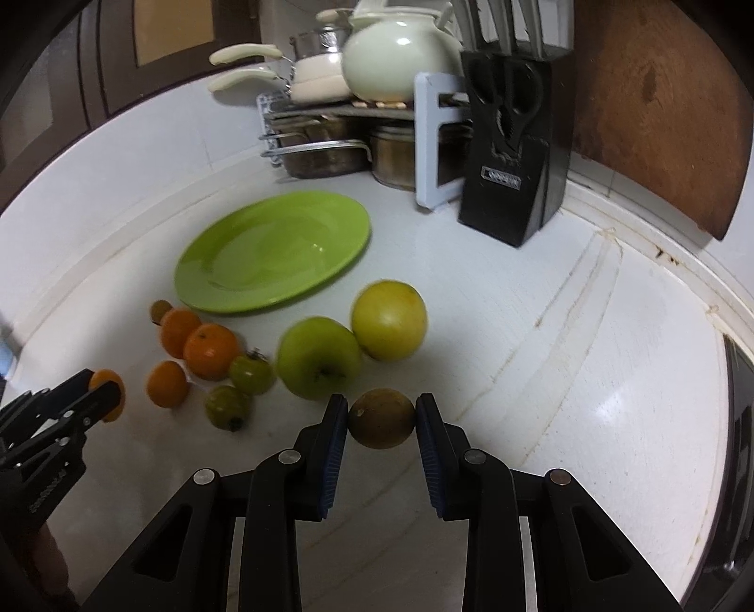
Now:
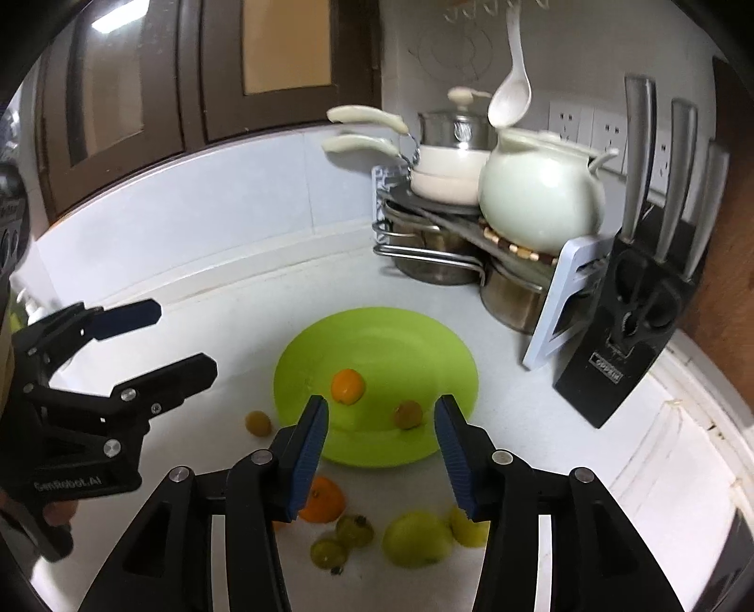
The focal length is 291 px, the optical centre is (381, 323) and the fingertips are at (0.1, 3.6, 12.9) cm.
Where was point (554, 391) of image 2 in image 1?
[461, 225]
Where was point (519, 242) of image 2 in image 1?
[384, 98]
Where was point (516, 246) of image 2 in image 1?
[382, 102]
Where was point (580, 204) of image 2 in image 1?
[431, 49]
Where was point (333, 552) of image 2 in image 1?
[229, 400]
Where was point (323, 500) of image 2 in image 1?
[211, 340]
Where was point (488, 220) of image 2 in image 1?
[355, 92]
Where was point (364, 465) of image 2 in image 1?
[263, 304]
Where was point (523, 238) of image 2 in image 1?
[387, 93]
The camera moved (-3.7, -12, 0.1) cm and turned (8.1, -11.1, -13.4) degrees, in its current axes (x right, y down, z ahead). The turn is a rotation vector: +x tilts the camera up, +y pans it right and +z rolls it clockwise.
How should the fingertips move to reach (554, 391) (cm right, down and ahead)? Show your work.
In image 1: (461, 225)
Lens distortion: too large to triangulate
Depth by eye ≈ 29.6 cm
Right of the camera ≈ 20.6 cm
Down from the camera ≈ 8.1 cm
Offset = (right, down, depth) − fingertips = (20.6, 8.1, 29.6) − (0.1, 3.6, 12.9) = (20.5, 4.5, 16.7) cm
Between the fingers? no
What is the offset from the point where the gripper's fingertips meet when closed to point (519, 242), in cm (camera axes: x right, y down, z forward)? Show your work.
In image 1: (384, 98)
Lens distortion: too large to triangulate
Depth by eye ≈ 28.3 cm
Right of the camera ≈ 15.0 cm
Down from the camera ≈ -8.9 cm
Offset = (right, down, depth) − fingertips = (15.0, -8.9, 28.3) − (0.1, 3.6, 12.9) = (14.9, -12.5, 15.4) cm
Between the fingers? no
